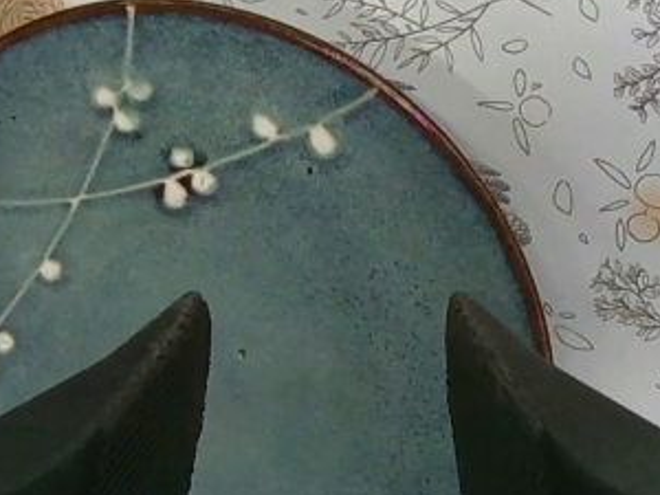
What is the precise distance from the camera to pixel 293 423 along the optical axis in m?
0.256

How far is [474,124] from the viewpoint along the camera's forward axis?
0.230 meters

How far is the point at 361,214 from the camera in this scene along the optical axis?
231 millimetres

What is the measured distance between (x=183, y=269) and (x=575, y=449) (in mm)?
186

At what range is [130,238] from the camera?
25.7cm

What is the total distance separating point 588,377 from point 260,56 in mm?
124

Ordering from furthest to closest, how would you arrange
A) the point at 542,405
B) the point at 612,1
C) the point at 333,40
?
the point at 333,40 → the point at 612,1 → the point at 542,405

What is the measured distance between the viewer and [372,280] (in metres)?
0.236

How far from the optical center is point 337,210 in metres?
0.234

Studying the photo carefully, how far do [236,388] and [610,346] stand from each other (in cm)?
10.7

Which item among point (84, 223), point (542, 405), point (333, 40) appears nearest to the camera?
point (542, 405)

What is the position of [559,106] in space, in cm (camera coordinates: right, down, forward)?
(6.0, -3.7, 22.4)

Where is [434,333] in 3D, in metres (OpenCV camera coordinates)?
(0.028, 0.023, 0.233)

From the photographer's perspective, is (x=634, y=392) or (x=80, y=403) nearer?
(x=80, y=403)

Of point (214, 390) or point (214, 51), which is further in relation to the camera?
point (214, 390)

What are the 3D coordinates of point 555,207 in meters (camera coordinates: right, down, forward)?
(0.060, -0.011, 0.230)

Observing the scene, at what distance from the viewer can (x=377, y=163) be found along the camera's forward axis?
0.742 feet

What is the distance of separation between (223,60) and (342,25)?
0.034 meters

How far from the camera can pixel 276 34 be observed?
0.222 metres

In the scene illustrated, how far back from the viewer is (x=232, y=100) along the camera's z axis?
0.232 meters

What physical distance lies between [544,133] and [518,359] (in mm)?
128

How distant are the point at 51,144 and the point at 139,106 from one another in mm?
31
